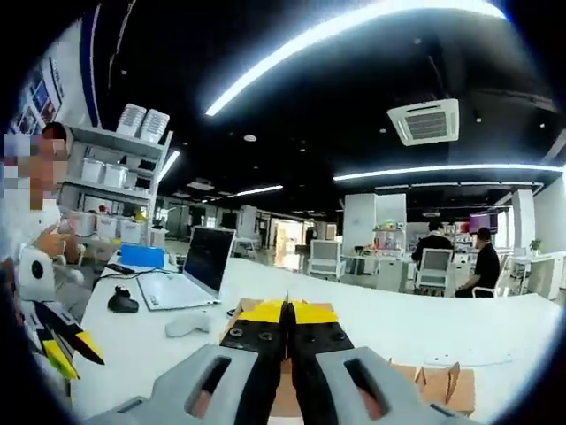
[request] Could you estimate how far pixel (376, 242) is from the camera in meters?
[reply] 3.56 meters
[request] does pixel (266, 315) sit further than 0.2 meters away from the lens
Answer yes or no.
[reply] no
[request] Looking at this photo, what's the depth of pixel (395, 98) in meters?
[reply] 1.64 meters
